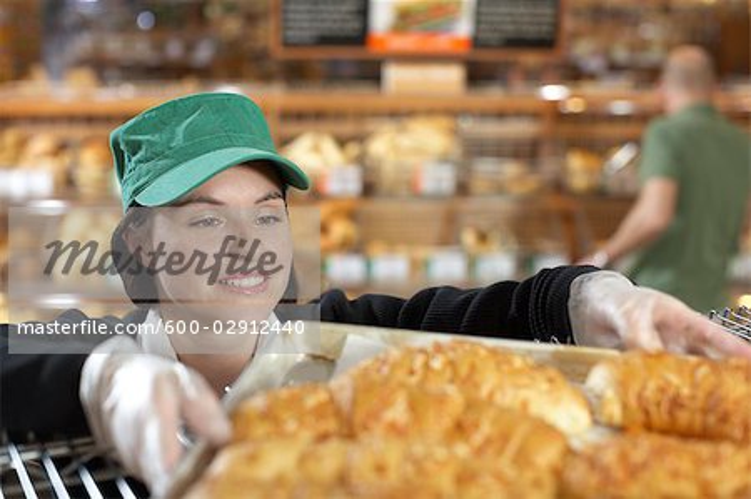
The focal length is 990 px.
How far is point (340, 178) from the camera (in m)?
4.410
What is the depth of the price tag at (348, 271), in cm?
448.8
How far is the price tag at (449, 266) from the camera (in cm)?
453.1
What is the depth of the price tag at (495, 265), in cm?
453.5
